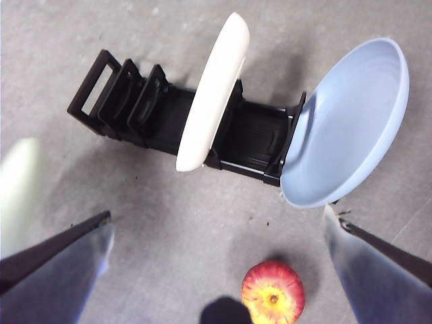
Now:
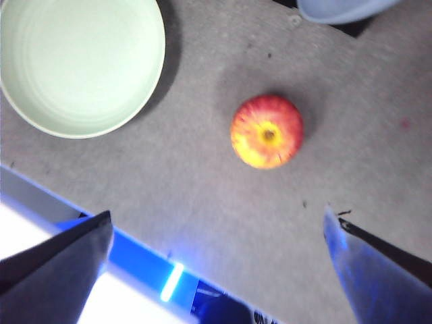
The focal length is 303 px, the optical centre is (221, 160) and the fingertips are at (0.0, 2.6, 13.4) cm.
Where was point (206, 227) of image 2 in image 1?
out of view
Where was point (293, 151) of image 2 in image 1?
[298, 313]
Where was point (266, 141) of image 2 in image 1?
[272, 304]
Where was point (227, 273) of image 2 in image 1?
out of view
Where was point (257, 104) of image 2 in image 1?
[259, 272]
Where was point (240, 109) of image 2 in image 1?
[246, 276]
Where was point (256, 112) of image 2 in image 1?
[259, 279]
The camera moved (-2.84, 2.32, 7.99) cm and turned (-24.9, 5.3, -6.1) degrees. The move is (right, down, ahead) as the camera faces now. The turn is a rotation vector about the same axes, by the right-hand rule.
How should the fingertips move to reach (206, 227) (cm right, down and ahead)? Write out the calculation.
Same point in image 1: out of view, so can't triangulate
Depth: about 34.8 cm
Right of the camera = (x - centre x) * depth / focal length = (206 - 221) * 34.8 / 303 = -1.7 cm
Down from the camera = (y - centre y) * depth / focal length = (227 - 160) * 34.8 / 303 = 7.7 cm
From the fingertips = (right, down, depth) - fingertips = (-1.7, 7.7, 34.8) - (0.0, 2.6, 13.4) = (-1.7, 5.1, 21.4) cm
Is that point where the fingertips would close? no
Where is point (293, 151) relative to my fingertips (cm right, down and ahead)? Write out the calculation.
Same point in image 1: (298, 313)
Lens distortion: small
With the camera's turn undone = (298, 313) rotated by (24.9, -5.3, 6.1) degrees = (254, 174)
Shift in x = 254 - 293 = -39 px
Pixels from centre = 254 - 221 = 33 px
Depth = (focal length * move right - pixels from centre * move ahead) / shift = (303 * (-2.84) - 33 * 7.99) / (-39) = (-860.52 - 263.67) / (-39) = -1124.19 / (-39) = 28.8 cm
Right of the camera = (x - centre x) * depth / focal length = (293 - 221) * 28.8 / 303 = 6.8 cm
Down from the camera = (y - centre y) * depth / focal length = (151 - 160) * 28.8 / 303 = -0.9 cm
From the fingertips = (right, down, depth) - fingertips = (6.8, -0.9, 28.8) - (0.0, 2.6, 13.4) = (6.8, -3.5, 15.4) cm
Is that point where the fingertips would close? no
